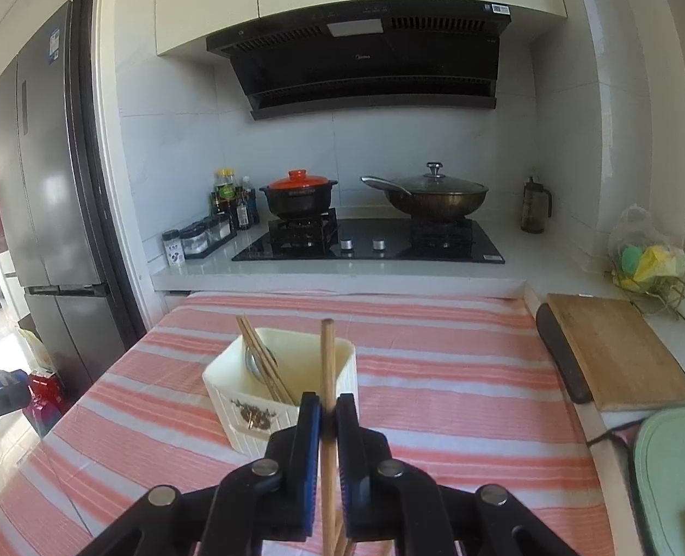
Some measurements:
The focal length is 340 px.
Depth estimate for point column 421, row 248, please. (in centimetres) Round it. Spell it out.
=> Ninety-one centimetres
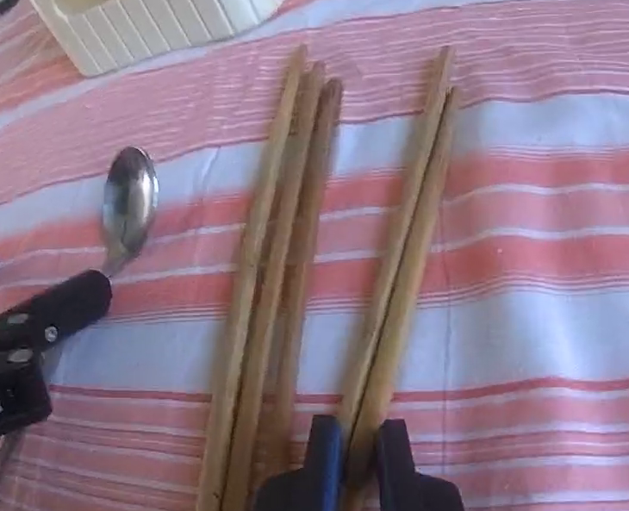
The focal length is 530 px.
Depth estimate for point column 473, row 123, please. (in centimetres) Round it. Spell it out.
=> Eighteen centimetres
